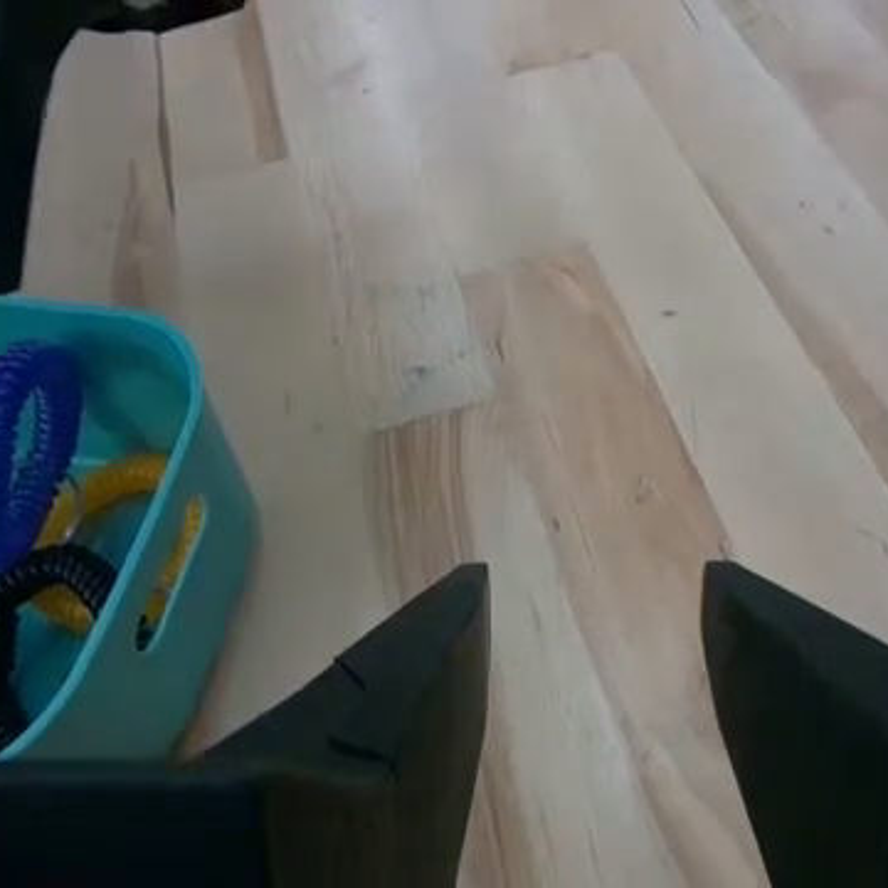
hand lateral shift for the black coil: left 12 centimeters
forward gripper travel left to the black coil: 6 centimeters
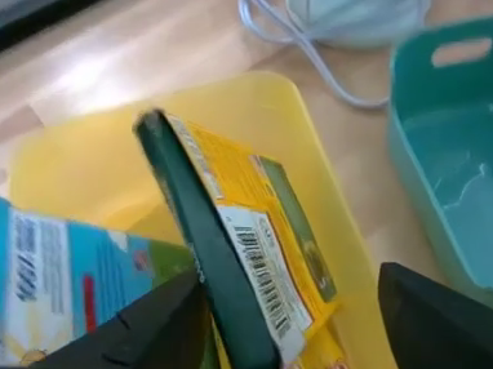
hand lateral shift for the yellow bin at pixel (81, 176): left 12 centimeters
forward gripper travel left to the yellow bin: 14 centimeters
